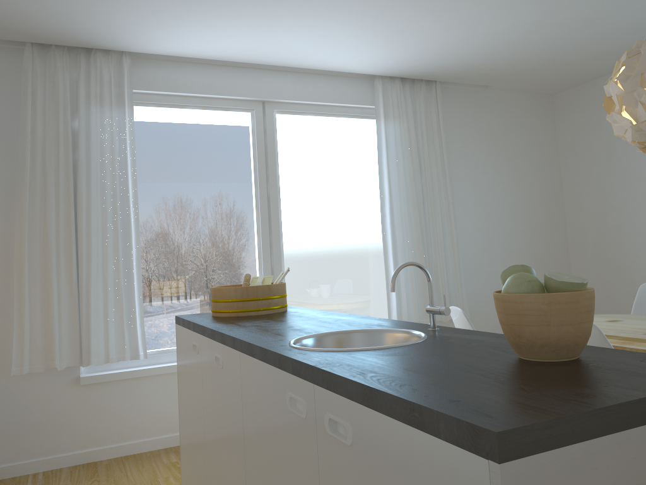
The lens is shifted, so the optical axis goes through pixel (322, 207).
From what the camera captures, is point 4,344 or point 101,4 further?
point 4,344

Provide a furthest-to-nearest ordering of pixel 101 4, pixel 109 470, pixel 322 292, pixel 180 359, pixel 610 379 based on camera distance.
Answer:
pixel 322 292
pixel 109 470
pixel 101 4
pixel 180 359
pixel 610 379

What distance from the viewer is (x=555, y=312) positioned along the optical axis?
3.64 ft

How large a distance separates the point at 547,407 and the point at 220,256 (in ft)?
11.5

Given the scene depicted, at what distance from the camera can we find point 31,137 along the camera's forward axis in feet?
11.8

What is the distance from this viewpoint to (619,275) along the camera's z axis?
16.4 ft

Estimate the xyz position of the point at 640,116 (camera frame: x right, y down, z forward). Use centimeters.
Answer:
(151, -43, 266)

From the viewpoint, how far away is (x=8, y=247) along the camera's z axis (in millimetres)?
3512

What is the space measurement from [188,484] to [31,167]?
2196 mm

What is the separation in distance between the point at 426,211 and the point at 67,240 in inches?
109

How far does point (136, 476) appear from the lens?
10.7ft

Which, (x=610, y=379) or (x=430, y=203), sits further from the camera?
(x=430, y=203)

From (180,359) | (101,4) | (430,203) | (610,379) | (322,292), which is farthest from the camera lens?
(430,203)

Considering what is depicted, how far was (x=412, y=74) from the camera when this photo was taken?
4716 mm

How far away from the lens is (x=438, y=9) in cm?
350

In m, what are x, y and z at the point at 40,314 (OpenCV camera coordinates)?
(-1.76, 0.67, 3.48)

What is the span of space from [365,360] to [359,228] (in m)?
3.39

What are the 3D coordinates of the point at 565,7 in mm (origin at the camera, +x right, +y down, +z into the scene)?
(1559, -1280, 3589)

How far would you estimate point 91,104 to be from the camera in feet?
12.3

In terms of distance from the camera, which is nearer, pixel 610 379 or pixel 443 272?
pixel 610 379

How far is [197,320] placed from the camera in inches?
99.9

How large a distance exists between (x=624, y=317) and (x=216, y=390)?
2582mm

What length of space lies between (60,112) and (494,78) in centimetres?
355
